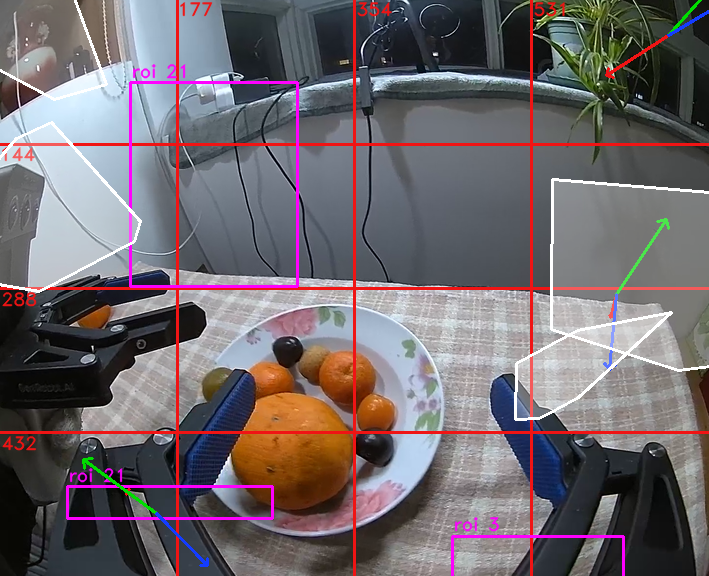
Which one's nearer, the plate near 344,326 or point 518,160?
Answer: plate near 344,326
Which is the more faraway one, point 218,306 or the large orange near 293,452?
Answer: point 218,306
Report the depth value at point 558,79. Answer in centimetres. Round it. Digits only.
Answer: 28
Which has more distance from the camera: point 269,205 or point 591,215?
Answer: point 269,205
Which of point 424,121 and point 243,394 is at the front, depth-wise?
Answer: point 243,394
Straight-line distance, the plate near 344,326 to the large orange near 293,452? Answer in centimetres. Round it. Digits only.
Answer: 13
